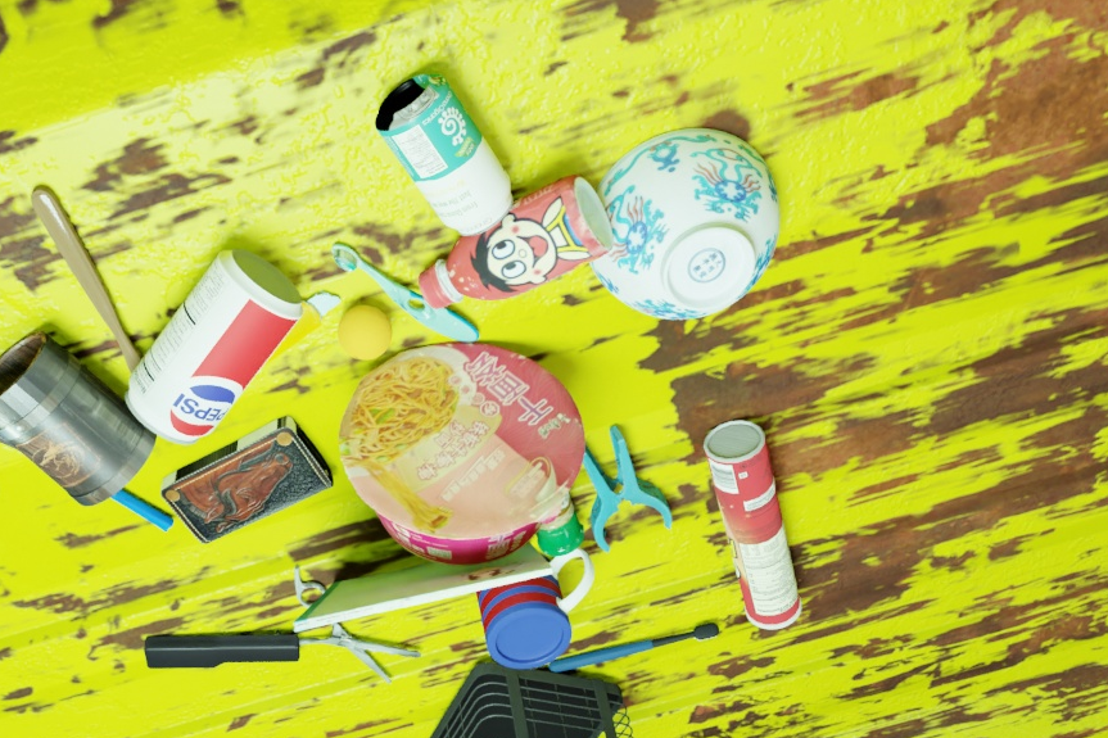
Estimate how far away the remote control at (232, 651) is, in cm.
106.0
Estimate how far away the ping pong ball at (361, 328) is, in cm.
86.4
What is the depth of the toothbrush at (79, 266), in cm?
83.1
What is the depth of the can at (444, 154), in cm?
78.1
